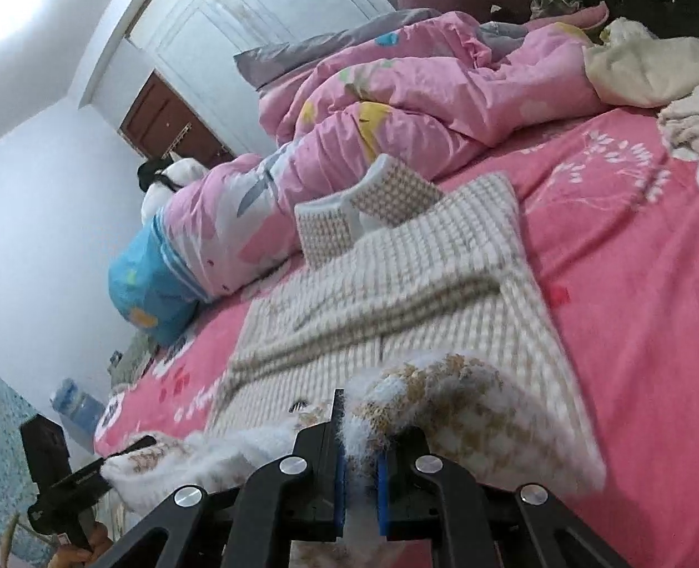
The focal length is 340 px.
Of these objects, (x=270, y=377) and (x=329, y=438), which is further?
(x=270, y=377)

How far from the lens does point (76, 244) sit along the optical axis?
219.3cm

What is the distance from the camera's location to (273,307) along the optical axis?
1.723ft

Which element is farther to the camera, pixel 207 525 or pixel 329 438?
pixel 329 438

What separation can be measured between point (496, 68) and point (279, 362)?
70.3cm

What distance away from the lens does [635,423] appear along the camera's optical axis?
0.133m

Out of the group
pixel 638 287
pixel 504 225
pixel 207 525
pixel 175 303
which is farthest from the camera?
pixel 175 303

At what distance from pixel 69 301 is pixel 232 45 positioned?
7.758 ft

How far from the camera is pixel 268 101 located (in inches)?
33.67

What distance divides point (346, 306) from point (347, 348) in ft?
0.152

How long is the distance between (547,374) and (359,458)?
15.8cm

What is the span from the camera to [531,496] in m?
0.061

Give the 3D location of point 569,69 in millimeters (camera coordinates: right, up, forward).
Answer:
(344, 357, 385)

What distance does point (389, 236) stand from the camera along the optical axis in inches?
17.58

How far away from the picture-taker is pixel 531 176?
0.384 metres

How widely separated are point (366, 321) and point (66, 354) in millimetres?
2582

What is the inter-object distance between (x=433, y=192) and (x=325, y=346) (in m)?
0.266

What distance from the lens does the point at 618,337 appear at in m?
0.179

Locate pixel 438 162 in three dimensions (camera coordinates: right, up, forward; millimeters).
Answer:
(151, 211, 552)

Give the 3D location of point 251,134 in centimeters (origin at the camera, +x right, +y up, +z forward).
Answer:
(-85.2, 131.5, 271.8)

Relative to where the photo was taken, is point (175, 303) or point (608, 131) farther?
point (175, 303)

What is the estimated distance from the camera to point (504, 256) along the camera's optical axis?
28.0cm

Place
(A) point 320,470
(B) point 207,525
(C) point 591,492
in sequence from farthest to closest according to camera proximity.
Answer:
1. (C) point 591,492
2. (A) point 320,470
3. (B) point 207,525
